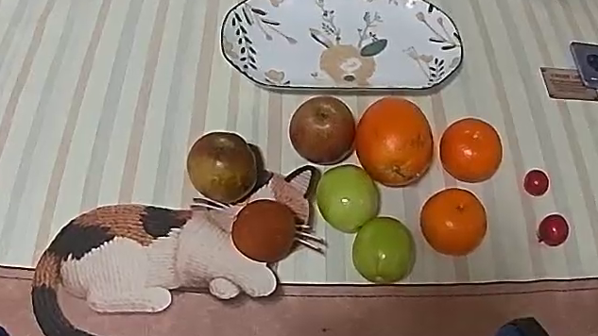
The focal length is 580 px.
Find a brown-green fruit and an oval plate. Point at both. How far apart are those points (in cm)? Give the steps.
Brown-green fruit: pixel (221, 165), depth ≈ 52.7 cm
Oval plate: pixel (342, 38), depth ≈ 67.4 cm
Difference in the image plane ≈ 20.0 cm
Depth difference = 67.4 - 52.7 = 14.7 cm
Distance = √(difference in the image plane² + depth difference²) = √(20.0² + 14.7²) = 24.8 cm
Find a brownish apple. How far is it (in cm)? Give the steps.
Position in the image: (323, 131)
Edges: (322, 95), (322, 164)
Size in pixels = 164 - 95 = 69 px
Real size ≈ 6.7 cm
Distance = focal length × real size / size in pixels = 580 × 6.7 / 69 = 56.3 cm
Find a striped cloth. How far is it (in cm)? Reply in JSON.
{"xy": [78, 97], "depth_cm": 64.5}
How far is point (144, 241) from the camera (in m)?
0.542
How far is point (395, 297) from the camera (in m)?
0.502
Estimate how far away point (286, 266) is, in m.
0.524
